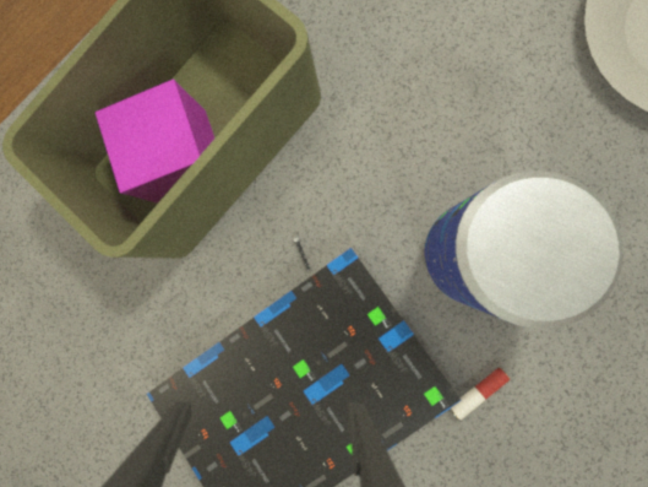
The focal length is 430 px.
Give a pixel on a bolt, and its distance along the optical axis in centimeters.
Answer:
(301, 253), 31.5 centimeters

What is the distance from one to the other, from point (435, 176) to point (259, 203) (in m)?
0.133

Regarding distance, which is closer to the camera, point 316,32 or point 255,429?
point 255,429

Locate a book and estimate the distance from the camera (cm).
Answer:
[300, 394], 29.7 cm

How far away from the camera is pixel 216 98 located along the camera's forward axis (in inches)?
12.92

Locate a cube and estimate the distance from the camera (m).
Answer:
(154, 139), 0.270 m

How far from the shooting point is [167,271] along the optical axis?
0.328m

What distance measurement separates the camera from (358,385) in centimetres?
29.4

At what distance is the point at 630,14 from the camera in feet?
1.000

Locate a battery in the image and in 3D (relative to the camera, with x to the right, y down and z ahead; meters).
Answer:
[480, 393], at (0.106, 0.101, 0.296)

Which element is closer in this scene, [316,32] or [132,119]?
[132,119]

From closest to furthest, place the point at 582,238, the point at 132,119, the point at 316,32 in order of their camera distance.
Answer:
1. the point at 582,238
2. the point at 132,119
3. the point at 316,32

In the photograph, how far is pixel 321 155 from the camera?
1.058 ft

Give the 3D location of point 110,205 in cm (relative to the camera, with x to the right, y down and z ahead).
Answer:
(-15.8, -2.8, 30.8)

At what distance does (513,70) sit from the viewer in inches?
12.34

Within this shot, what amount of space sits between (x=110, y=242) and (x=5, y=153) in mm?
85

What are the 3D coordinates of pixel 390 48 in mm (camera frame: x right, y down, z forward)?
(50, -148, 322)

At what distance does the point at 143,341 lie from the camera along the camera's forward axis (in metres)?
0.327

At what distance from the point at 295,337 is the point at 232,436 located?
0.269 feet

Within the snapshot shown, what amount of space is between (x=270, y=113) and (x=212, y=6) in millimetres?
117

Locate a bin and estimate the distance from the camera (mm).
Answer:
(147, 48), 288 mm

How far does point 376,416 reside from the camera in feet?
0.958

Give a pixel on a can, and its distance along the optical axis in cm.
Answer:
[528, 250], 20.1 cm
